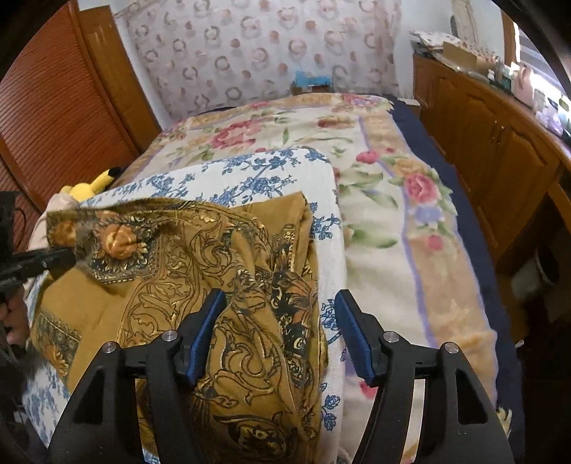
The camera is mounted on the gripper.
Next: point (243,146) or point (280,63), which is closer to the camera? Point (243,146).
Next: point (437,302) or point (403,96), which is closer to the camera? Point (437,302).
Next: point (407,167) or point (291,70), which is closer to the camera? Point (407,167).
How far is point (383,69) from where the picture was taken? About 1.24 meters.
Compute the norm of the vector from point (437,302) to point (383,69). About 1.82 meters.
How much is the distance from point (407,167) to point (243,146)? About 0.62 meters.
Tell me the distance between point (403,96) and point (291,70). About 0.99 meters.
